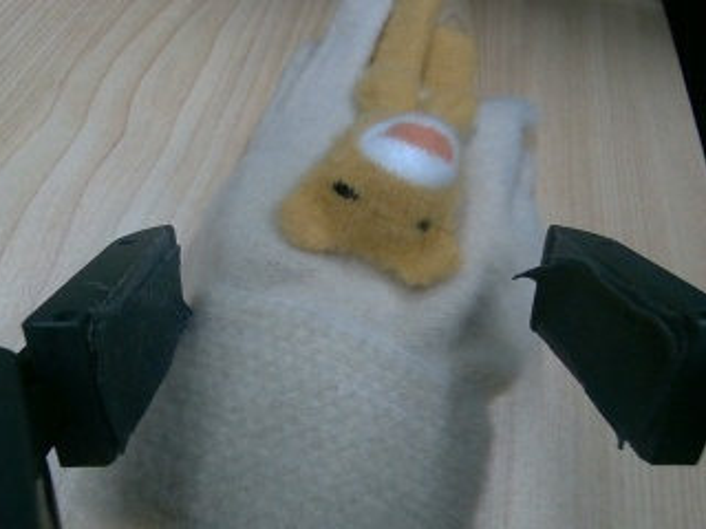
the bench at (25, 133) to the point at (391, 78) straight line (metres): 0.124
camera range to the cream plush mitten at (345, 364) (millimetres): 89
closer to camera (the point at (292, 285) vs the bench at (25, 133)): point at (292, 285)
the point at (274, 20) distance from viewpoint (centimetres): 21.4
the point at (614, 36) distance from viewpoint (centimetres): 26.2
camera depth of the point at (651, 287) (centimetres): 7.6
